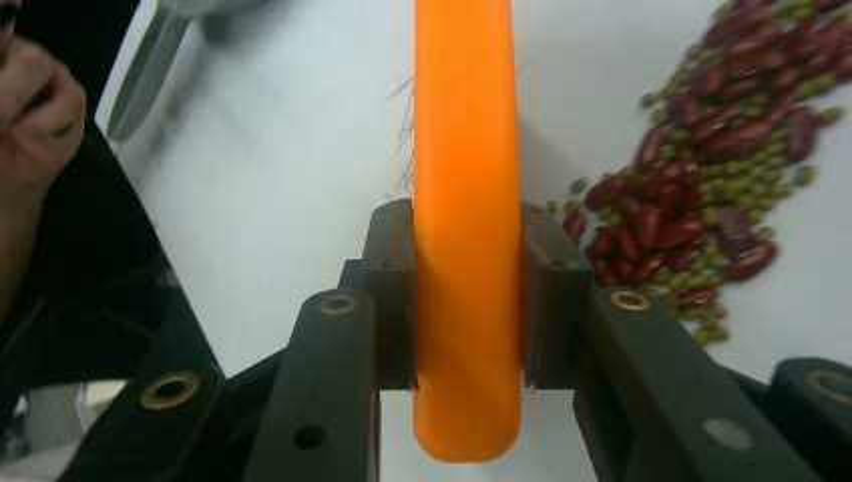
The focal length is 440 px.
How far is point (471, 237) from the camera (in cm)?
8.8
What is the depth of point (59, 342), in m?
0.447
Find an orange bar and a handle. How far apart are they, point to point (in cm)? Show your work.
Orange bar: pixel (465, 123), depth ≈ 8.8 cm
Handle: pixel (167, 29), depth ≈ 29.3 cm
Offset in the image plane ≈ 21.8 cm
Depth offset = 29.3 - 8.8 = 20.5 cm
Straight-line distance = √(offset in the image plane² + depth offset²) = √(21.8² + 20.5²) = 29.9 cm
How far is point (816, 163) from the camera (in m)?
0.119
